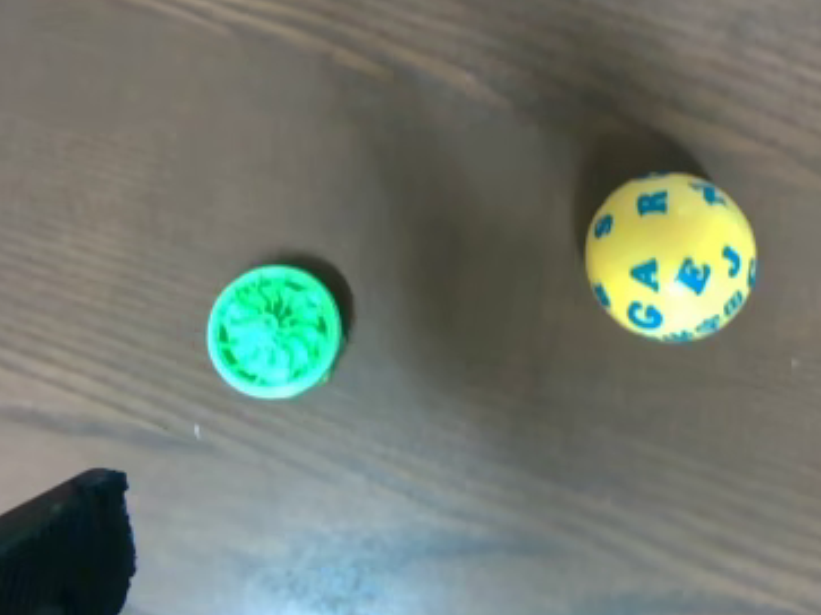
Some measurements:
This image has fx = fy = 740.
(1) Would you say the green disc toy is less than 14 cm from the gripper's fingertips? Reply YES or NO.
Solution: NO
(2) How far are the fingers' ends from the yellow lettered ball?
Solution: I'd put it at 18.7 cm.
